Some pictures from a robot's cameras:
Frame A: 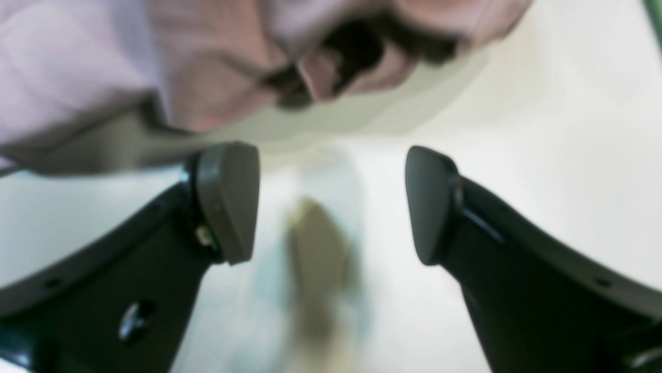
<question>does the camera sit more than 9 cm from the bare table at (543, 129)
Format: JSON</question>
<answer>{"answer": true}</answer>
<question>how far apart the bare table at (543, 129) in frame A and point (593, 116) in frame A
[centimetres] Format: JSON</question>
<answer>{"answer_cm": 3}</answer>
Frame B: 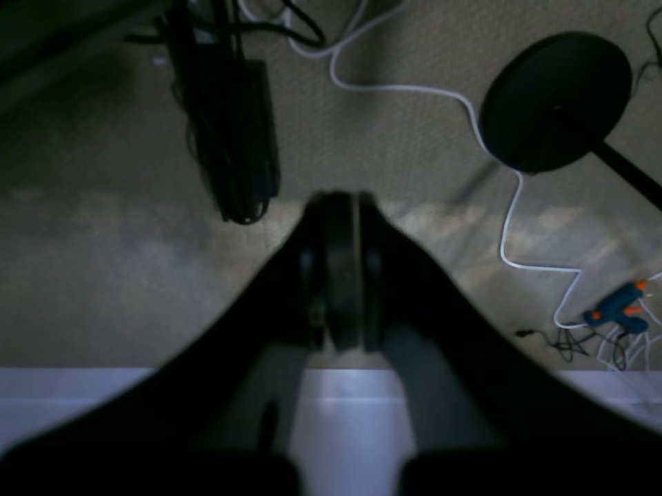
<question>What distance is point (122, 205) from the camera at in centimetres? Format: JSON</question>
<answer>{"answer_cm": 52}</answer>
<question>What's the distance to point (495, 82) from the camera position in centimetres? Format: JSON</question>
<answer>{"answer_cm": 41}</answer>
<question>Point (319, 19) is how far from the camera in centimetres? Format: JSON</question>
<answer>{"answer_cm": 37}</answer>
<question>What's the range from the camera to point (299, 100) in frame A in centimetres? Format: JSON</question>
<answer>{"answer_cm": 14}</answer>
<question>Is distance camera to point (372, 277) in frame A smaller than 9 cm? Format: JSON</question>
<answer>{"answer": false}</answer>
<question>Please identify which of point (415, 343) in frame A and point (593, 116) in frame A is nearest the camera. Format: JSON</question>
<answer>{"answer": "point (415, 343) in frame A"}</answer>
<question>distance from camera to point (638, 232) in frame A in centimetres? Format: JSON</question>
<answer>{"answer_cm": 14}</answer>
